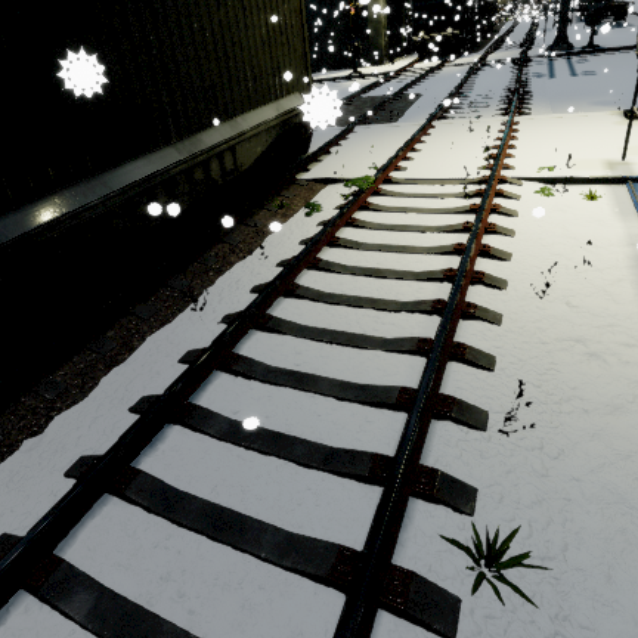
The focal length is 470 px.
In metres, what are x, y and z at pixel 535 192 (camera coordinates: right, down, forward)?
(3.59, -2.16, 8.16)

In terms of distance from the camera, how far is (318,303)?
5799mm

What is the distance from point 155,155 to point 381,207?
390 cm

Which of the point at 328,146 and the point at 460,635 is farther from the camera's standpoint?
the point at 328,146

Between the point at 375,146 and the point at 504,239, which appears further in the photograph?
the point at 375,146

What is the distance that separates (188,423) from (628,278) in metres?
5.18

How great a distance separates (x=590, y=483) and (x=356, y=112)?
16.2m

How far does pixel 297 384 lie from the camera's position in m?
4.50

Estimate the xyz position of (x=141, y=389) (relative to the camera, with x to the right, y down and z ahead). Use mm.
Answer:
(-1819, 698, 4717)

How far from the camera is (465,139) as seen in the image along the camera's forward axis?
11.5m

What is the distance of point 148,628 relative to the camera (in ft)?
9.24

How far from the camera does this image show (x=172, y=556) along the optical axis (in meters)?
3.22

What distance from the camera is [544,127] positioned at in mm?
11619

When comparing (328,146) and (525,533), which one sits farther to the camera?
(328,146)

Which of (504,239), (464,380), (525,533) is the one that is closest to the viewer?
(525,533)

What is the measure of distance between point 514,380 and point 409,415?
4.11 ft

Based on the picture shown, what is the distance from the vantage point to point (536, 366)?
4581 millimetres

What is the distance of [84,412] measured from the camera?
458 cm

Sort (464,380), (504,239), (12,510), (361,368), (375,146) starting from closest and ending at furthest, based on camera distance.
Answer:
1. (12,510)
2. (464,380)
3. (361,368)
4. (504,239)
5. (375,146)

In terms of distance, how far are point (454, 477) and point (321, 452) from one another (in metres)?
0.97

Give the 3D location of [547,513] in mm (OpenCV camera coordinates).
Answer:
(1477, 1257, 3403)

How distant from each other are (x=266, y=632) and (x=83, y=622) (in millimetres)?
1103

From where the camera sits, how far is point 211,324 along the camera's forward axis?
559 centimetres
